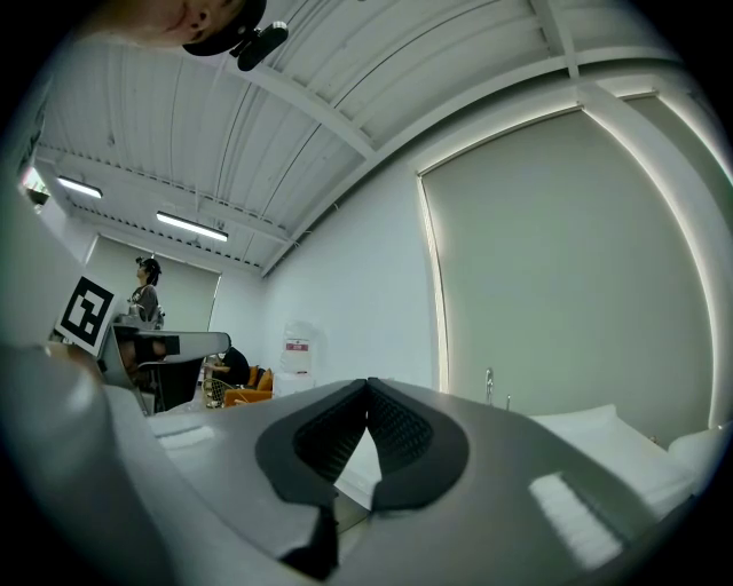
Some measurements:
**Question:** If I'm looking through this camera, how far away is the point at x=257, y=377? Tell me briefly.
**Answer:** Depth: 2.42 m.

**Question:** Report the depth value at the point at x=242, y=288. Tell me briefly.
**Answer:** About 3.47 m.

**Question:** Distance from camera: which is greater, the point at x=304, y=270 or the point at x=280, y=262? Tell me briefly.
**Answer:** The point at x=280, y=262 lies farther out.

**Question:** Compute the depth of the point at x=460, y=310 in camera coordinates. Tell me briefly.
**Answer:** 0.87 m from the camera.

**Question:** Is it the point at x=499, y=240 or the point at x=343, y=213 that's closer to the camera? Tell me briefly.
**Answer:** The point at x=499, y=240, I think.

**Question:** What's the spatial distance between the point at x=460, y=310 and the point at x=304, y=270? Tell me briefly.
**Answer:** Around 1.92 m, point to point.

